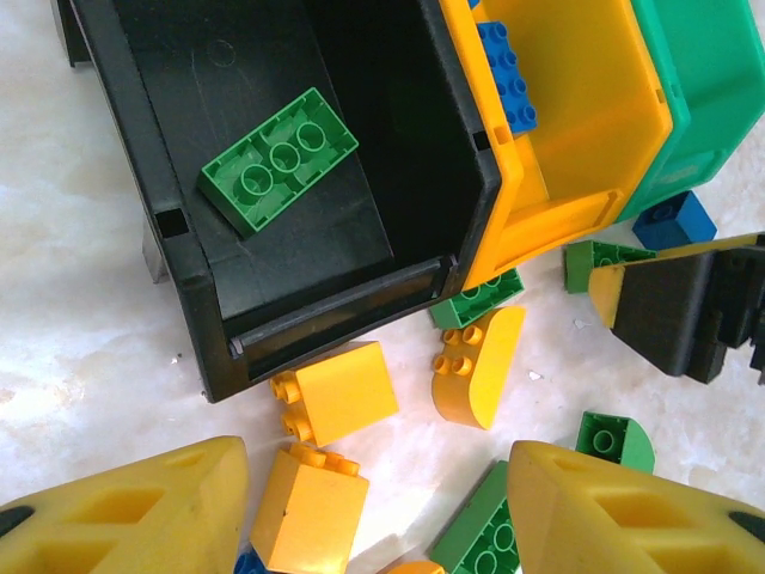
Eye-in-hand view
1. If I want to set a napkin beside the green brick at pixel (275, 164) on the side facing the blue brick at pixel (678, 221), which side of the green brick at pixel (275, 164) is that in the image, right or left?
right
2. If the image's left-right axis were reversed, which side of the yellow brick at pixel (308, 513) would the blue brick at pixel (678, 221) be on: right or left?
left
